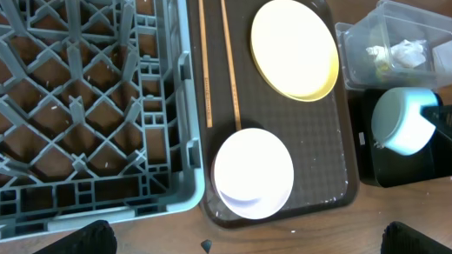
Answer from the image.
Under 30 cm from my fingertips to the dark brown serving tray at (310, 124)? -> no
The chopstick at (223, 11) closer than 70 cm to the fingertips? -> yes
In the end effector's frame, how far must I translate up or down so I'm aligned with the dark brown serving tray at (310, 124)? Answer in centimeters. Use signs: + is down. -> +12.5
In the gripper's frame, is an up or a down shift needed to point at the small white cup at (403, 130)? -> down
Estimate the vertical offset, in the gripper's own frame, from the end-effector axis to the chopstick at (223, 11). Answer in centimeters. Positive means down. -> -5.5
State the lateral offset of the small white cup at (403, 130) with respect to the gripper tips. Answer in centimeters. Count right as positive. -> +24.4
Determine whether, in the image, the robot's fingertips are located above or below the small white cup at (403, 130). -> below
